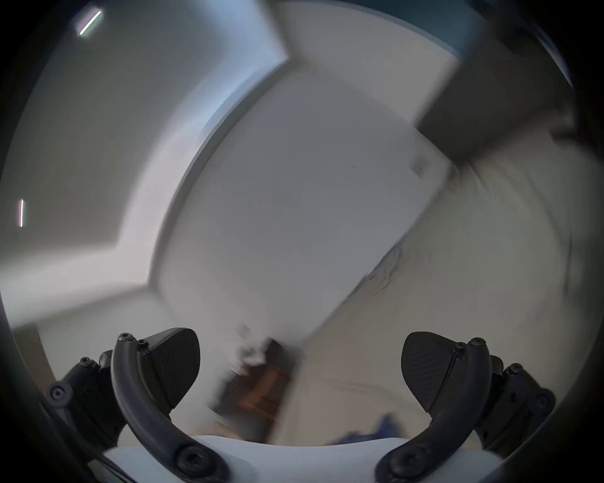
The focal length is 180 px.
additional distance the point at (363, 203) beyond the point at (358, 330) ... 0.46 meters
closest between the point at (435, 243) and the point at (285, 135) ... The point at (435, 243)
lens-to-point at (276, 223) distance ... 1.46 meters
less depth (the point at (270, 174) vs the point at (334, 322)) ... The point at (334, 322)
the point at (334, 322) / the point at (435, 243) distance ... 0.88 meters
